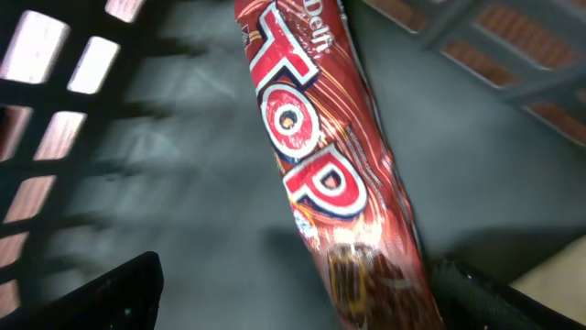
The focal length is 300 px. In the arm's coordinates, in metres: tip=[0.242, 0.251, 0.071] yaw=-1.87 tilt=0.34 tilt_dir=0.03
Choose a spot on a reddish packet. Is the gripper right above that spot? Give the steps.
Reddish packet: at (349, 201)
Going straight down, the gripper lands at: (302, 231)
Offset right in the picture ≈ 0.019 m
Offset up in the picture ≈ 0.015 m
Picture right, in the arm's axes = (cos(yaw), sin(yaw)) = (cos(-1.87), sin(-1.87)) = (-0.295, -0.956)
Picture up, in the arm's axes = (-sin(yaw), cos(yaw)) = (0.956, -0.295)
Move = offset right · picture right + offset up · picture up = 0.019 · (-0.295, -0.956) + 0.015 · (0.956, -0.295) = (0.009, -0.023) m
Goal = tip + move = (0.242, 0.251) + (0.009, -0.023) = (0.251, 0.228) m
Distance to move = √(0.009² + (-0.023)²) = 0.025 m
Lined up (within 0.02 m)? 0.025 ≥ 0.02, so no
